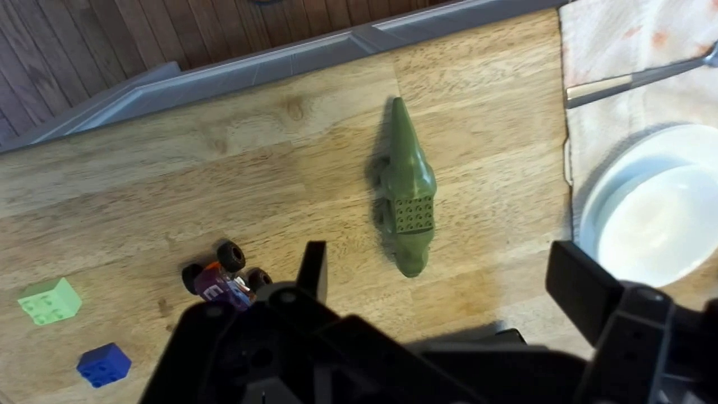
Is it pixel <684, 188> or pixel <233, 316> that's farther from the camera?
pixel <684, 188>

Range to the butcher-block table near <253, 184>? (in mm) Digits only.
359

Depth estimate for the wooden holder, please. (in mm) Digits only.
not visible

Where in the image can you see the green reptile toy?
<412, 188>

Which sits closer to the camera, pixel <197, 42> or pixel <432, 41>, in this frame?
pixel <432, 41>

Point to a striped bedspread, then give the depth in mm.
striped bedspread not found

